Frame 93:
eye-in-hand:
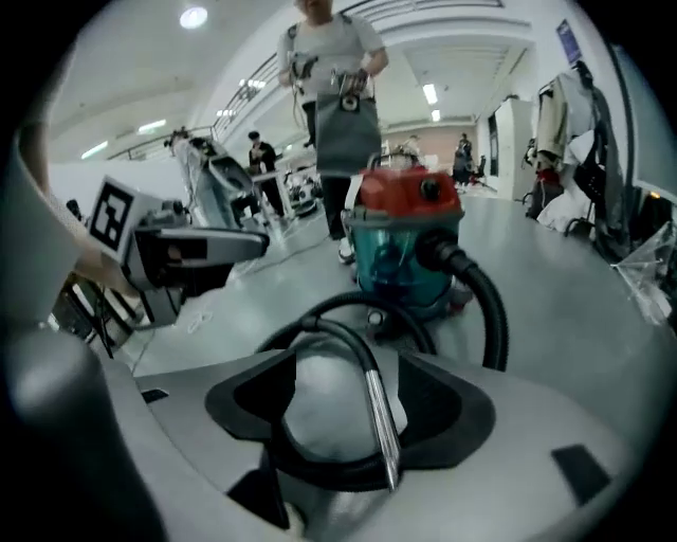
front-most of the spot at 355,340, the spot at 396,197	the spot at 396,197
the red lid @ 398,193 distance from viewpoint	27cm
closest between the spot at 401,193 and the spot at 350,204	the spot at 401,193
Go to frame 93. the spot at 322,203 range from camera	269cm
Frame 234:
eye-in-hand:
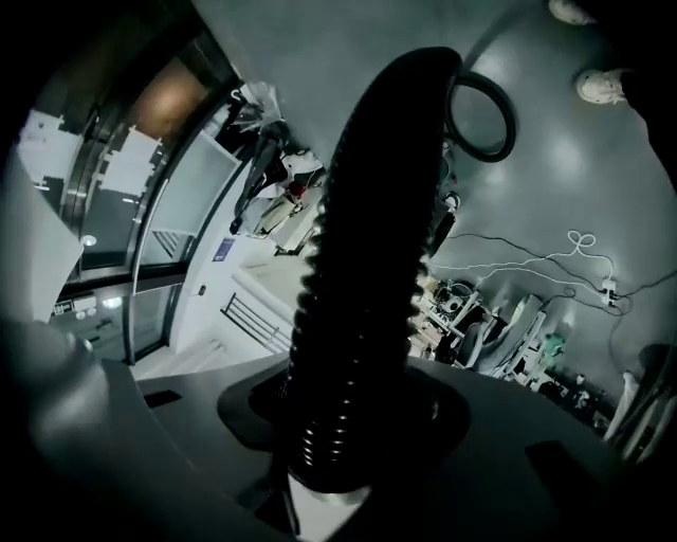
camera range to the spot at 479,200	85cm
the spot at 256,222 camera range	203cm
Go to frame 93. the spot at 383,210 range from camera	31cm
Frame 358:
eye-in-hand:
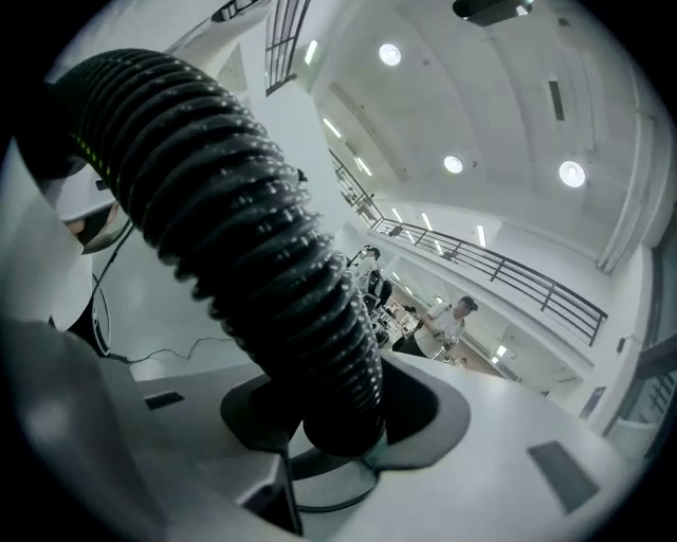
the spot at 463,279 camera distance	321cm
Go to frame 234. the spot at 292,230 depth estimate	350cm
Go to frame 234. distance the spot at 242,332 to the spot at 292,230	282cm
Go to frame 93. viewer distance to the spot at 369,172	34cm
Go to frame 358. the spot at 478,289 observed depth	286cm
